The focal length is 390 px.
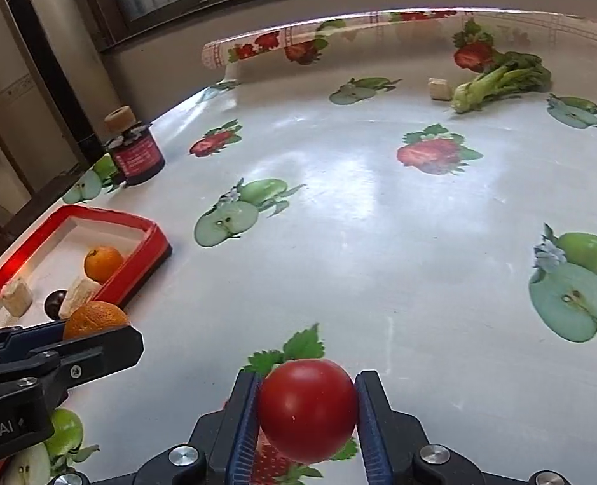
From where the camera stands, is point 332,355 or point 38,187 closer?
point 332,355

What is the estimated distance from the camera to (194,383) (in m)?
0.213

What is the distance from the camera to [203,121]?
0.548 meters

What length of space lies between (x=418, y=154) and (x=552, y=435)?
0.255 metres

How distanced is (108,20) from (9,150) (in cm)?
86.9

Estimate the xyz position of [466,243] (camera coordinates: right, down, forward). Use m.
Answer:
(0.109, -0.001, 0.237)

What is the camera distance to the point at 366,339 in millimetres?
206

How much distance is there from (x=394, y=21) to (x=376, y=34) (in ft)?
0.249

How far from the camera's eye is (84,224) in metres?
0.396

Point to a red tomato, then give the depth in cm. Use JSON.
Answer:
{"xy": [308, 410], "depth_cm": 9.8}

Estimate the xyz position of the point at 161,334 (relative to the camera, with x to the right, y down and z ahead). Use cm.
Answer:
(-9.4, 6.1, 25.0)

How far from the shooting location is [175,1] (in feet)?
5.256

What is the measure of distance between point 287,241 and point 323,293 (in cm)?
6.1

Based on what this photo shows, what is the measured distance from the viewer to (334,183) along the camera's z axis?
325 millimetres

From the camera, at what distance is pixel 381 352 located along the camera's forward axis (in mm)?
198

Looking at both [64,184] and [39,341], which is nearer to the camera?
[39,341]

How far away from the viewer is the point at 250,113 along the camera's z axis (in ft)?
1.686

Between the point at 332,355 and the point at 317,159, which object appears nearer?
the point at 332,355
